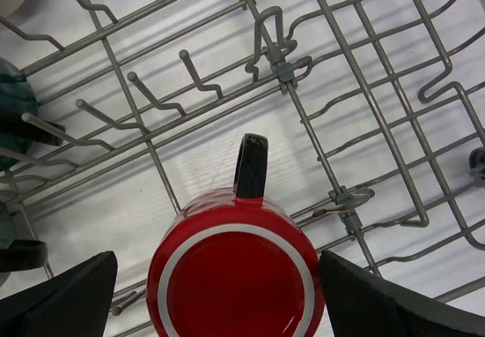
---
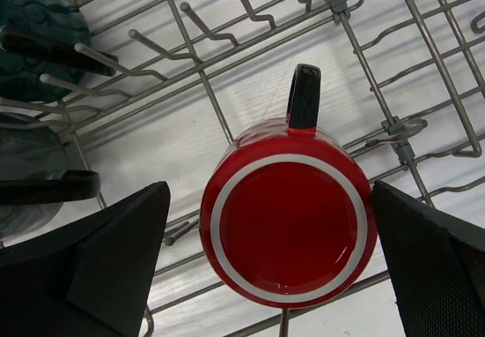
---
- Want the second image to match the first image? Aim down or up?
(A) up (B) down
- A
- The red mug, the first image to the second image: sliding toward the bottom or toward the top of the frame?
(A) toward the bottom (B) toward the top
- B
